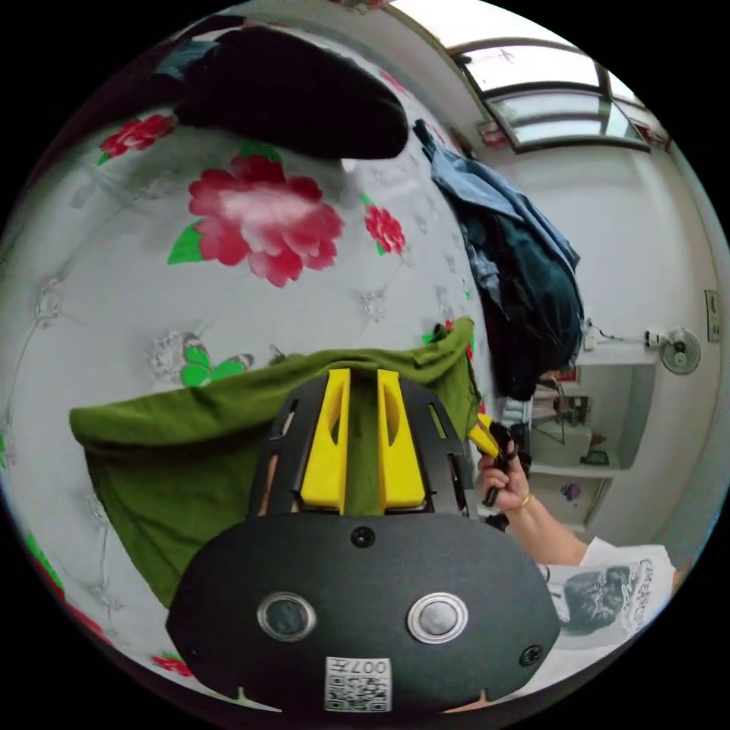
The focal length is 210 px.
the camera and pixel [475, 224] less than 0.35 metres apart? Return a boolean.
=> false
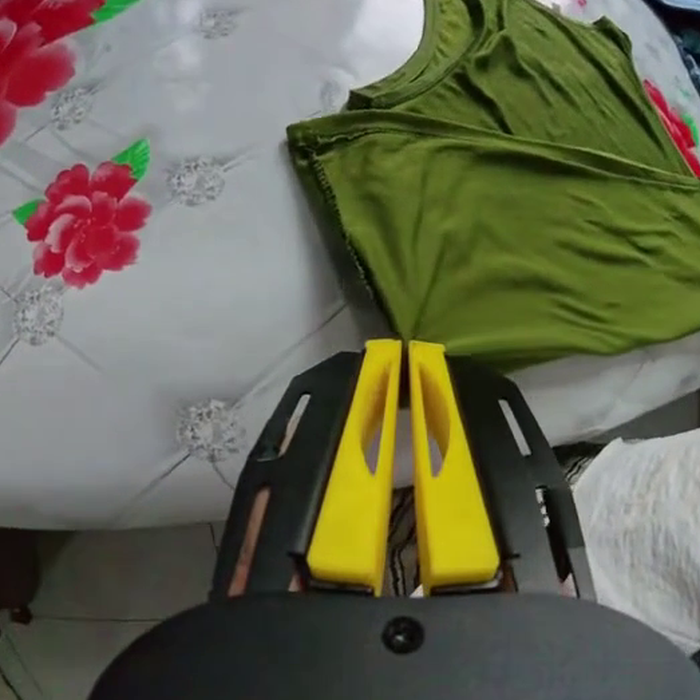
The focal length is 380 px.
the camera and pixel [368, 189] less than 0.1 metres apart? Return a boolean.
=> false
